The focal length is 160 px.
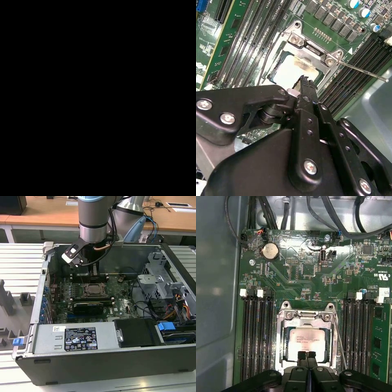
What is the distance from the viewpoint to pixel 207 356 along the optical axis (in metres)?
0.15

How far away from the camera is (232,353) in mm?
204

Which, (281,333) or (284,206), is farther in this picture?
(284,206)

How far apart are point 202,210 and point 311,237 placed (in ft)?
0.40

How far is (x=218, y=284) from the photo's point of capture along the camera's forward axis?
6.58 inches

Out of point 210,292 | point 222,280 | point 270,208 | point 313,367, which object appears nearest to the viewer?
point 313,367

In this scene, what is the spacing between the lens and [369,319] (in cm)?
19.3

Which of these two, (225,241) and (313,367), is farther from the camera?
(225,241)

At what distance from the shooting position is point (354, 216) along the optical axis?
218mm

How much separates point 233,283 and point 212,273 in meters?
0.05

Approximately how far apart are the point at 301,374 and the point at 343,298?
122 millimetres

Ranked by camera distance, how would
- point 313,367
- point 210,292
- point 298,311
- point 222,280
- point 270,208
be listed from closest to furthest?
1. point 313,367
2. point 210,292
3. point 222,280
4. point 298,311
5. point 270,208

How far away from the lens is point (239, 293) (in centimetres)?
20.7

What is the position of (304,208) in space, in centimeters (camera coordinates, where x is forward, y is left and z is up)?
(22.3, -1.5, 11.8)

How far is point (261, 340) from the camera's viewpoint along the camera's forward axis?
0.20 meters

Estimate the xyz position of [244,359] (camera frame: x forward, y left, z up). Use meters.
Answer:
(0.203, 0.062, -0.082)

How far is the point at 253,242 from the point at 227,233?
36 millimetres

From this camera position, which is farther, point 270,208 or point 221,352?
point 270,208

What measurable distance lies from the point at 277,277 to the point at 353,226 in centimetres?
12.4

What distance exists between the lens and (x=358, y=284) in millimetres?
201

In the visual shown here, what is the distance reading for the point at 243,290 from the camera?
191 mm

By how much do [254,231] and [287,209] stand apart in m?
0.06

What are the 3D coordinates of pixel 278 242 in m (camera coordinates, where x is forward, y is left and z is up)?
(0.209, 0.020, 0.066)
